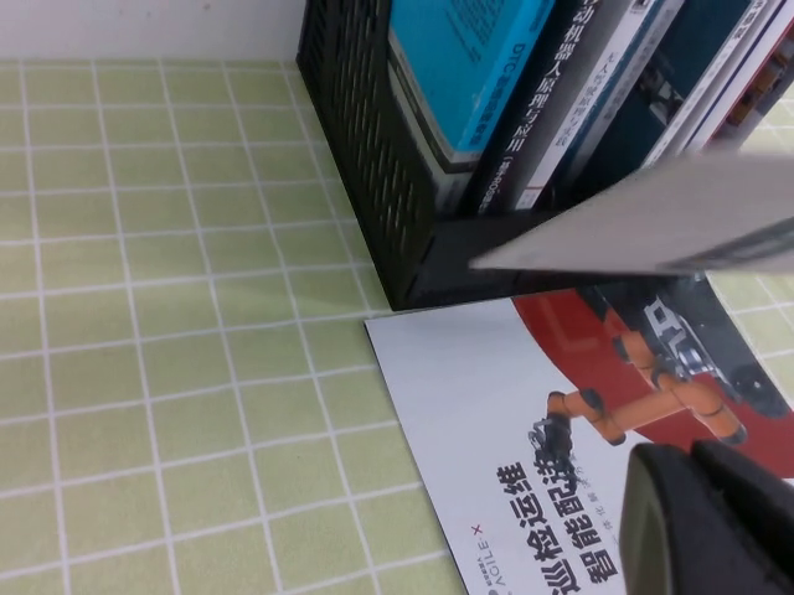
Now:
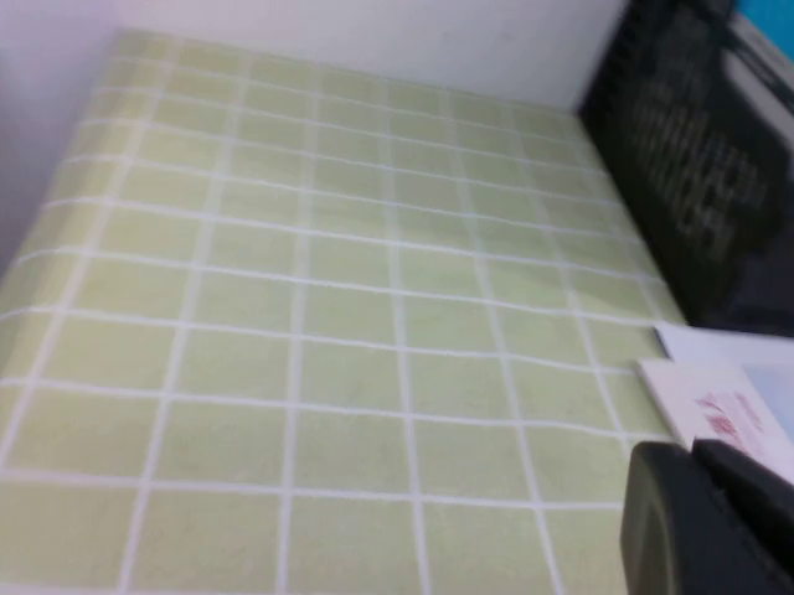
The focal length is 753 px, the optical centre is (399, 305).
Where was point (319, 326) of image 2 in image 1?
[67, 401]
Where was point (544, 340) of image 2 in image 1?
[269, 357]
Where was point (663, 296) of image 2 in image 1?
[371, 280]
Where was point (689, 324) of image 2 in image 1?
[391, 305]
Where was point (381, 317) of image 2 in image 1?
[123, 375]
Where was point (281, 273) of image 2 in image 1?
[22, 351]
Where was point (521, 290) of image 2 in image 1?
[249, 308]
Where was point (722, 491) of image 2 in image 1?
on the gripper
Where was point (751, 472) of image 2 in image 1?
on the gripper
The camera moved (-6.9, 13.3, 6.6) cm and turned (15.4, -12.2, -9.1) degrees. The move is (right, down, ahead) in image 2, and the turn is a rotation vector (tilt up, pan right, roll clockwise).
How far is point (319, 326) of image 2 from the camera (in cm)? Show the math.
In image 1: (67, 401)
Lens distortion: small
Without the rotation = (67, 401) rotated by (-15.4, 12.2, 9.1) degrees = (204, 562)
Disparity in y = 562 − 326 = 236 px
Pixels from centre = 562 − 305 = 257 px
Depth = (focal length × move down − pixels from centre × move ahead) ÷ disparity = (753 × 13.3 − 257 × 6.6) ÷ 236 = (10014.9 − 1696.2) ÷ 236 = 8318.7 ÷ 236 = 35.2 cm
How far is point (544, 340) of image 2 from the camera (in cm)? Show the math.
In image 1: (269, 357)
Lens distortion: small
Without the rotation = (269, 357) rotated by (-15.4, 12.2, 9.1) degrees = (405, 557)
Disparity in y = 557 − 340 = 217 px
Pixels from centre = 557 − 305 = 252 px
Depth = (focal length × move down − pixels from centre × move ahead) ÷ disparity = (753 × 13.3 − 252 × 6.6) ÷ 217 = (10014.9 − 1663.2) ÷ 217 = 8351.7 ÷ 217 = 38.5 cm
